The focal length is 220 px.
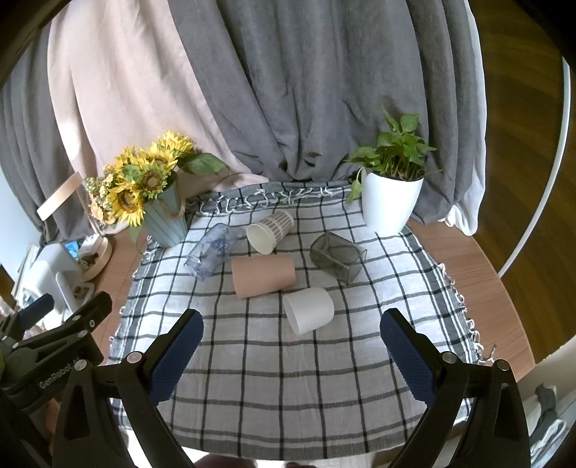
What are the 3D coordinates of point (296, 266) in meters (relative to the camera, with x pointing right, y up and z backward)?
(0.011, -0.040, -0.451)

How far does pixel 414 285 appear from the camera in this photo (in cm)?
38.3

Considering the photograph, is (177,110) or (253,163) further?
(253,163)

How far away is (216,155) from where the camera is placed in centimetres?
54.2

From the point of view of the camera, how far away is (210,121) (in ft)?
1.684

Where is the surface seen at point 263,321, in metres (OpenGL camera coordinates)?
(-0.047, -0.129, -0.368)

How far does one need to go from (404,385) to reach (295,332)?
20.0 cm

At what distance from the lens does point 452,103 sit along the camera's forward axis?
289mm

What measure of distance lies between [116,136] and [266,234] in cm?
50.3

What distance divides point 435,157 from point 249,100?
0.445 metres

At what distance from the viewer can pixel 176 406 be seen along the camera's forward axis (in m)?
0.255

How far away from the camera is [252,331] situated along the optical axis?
35.5 centimetres

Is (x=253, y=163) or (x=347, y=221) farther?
(x=253, y=163)

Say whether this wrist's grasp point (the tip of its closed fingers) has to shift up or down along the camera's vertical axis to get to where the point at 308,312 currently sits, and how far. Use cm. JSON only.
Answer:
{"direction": "down", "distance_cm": 5.8}

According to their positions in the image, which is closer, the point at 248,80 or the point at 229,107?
the point at 248,80

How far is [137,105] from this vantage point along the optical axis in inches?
15.21

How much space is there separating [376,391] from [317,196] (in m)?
0.497

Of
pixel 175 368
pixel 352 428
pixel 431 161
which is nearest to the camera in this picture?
pixel 175 368

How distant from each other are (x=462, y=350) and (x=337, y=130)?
52.5 centimetres

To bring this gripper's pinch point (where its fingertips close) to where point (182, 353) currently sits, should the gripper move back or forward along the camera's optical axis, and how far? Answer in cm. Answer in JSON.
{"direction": "back", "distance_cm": 4.8}

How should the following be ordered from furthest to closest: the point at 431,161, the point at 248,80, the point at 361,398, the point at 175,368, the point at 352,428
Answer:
the point at 431,161, the point at 248,80, the point at 361,398, the point at 352,428, the point at 175,368

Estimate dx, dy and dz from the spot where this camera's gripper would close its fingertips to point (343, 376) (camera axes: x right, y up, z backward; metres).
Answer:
(0.077, -0.158, -0.157)

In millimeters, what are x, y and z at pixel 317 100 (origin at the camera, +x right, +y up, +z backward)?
(56, 310, -392)

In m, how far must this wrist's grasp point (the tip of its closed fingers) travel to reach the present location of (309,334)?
0.242

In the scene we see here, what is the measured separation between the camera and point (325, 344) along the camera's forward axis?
0.329 metres

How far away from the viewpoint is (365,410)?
0.242 m

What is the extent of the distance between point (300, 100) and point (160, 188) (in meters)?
0.380
